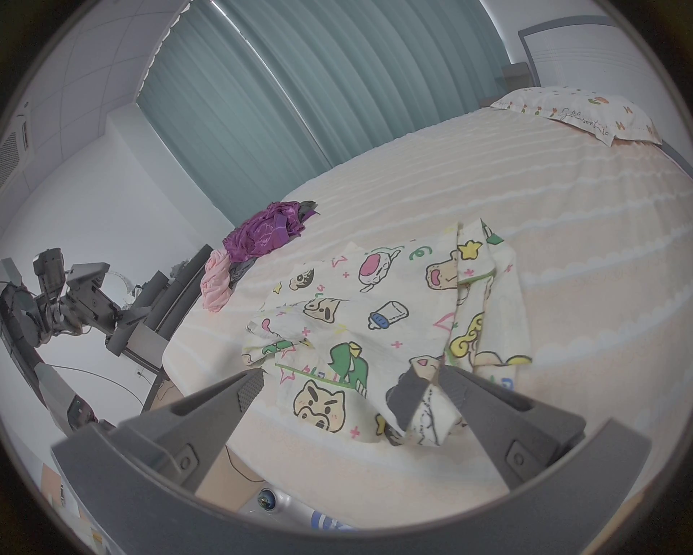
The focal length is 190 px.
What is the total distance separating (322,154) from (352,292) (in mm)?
1624

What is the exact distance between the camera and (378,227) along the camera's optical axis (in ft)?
1.074

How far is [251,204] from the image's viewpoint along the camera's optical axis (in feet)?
6.383

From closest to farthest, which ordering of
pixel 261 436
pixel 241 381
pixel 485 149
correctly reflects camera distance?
pixel 241 381
pixel 261 436
pixel 485 149

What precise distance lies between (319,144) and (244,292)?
1453 millimetres

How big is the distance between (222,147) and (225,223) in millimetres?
1015

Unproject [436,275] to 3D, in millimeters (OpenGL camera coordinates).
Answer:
(77, 2, -151)

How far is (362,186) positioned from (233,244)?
0.473 meters

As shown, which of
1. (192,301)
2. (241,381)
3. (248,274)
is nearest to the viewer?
(241,381)

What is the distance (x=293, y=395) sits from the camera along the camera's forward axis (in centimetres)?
14.9

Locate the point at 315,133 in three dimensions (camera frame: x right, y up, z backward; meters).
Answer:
(-0.250, 1.180, -1.287)

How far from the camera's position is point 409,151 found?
2.029ft

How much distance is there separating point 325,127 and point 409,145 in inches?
36.81

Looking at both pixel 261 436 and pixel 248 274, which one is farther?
pixel 248 274

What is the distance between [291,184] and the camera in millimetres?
1671

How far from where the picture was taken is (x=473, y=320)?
0.377 ft

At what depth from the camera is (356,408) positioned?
0.117 m

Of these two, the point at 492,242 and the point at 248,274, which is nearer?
the point at 492,242

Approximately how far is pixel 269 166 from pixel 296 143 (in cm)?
37.7

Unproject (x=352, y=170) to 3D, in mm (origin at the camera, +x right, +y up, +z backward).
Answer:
(32, 526, -835)

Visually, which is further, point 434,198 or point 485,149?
point 485,149

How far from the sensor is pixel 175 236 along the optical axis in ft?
5.702

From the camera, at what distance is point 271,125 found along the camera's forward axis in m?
1.264
